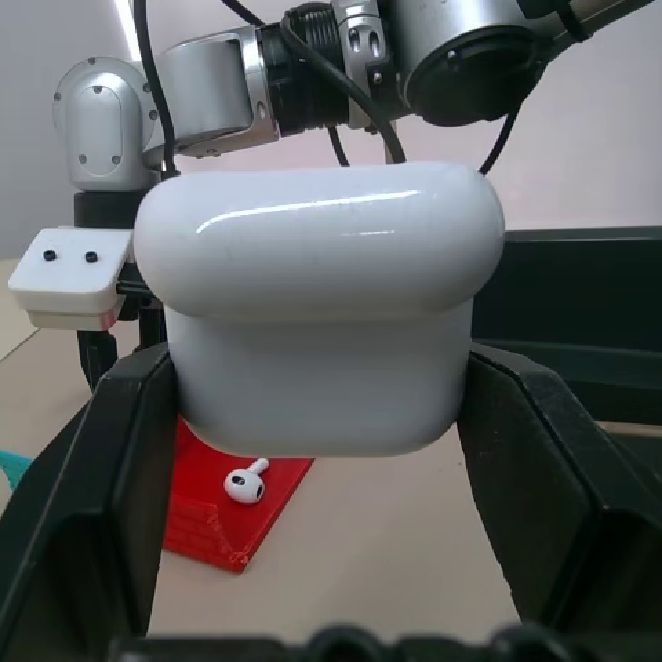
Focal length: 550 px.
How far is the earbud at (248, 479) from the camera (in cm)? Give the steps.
Real size ≈ 1.7 cm
Opposite edges: (226, 476), (263, 482)
Size in the image = sqrt((263 - 226)^2 + (482 - 476)^2) = 37 px
Depth = focal length * real size / size in the image = 550 * 1.7 / 37 = 25.3 cm
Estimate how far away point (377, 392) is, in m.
0.09
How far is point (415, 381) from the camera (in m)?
0.09
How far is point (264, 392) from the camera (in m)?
0.09
